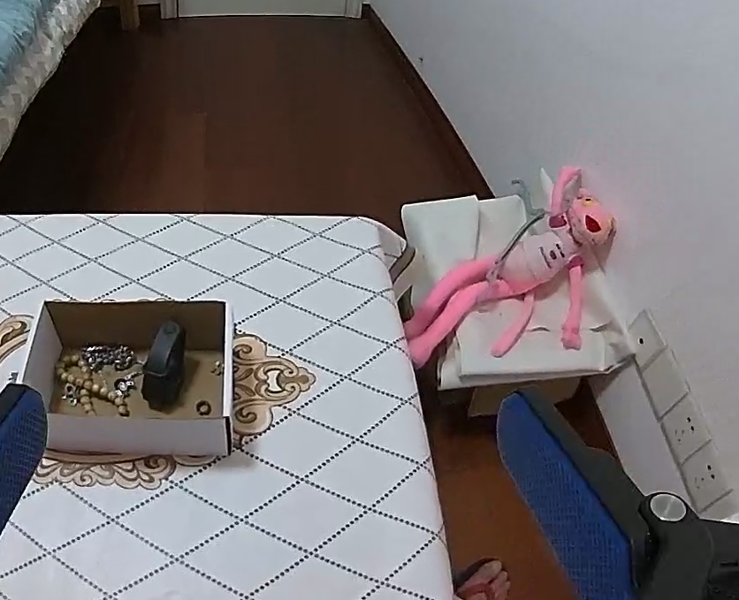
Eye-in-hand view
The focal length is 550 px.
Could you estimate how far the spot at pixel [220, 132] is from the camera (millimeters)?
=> About 1528 mm from the camera.
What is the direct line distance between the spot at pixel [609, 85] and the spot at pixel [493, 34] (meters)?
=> About 0.481 m apart.
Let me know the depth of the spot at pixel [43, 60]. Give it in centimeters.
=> 92.2 cm, roughly.
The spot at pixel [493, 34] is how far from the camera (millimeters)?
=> I'd say 1225 mm.
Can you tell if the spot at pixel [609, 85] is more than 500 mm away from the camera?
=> yes
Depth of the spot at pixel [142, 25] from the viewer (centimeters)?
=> Close to 200.6 cm.
